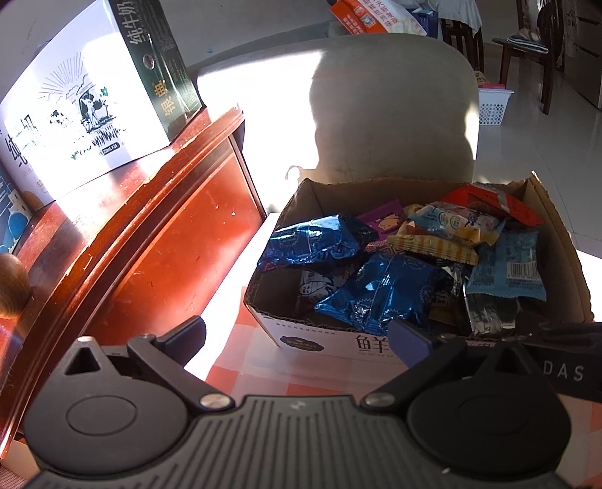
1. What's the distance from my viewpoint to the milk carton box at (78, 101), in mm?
209
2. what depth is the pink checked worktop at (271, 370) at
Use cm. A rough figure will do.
26
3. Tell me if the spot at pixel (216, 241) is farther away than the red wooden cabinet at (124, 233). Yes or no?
yes
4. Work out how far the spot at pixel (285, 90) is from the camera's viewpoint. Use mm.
291
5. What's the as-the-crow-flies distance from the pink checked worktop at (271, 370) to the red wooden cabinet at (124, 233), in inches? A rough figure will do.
7
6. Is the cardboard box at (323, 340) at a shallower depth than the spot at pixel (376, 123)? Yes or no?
yes
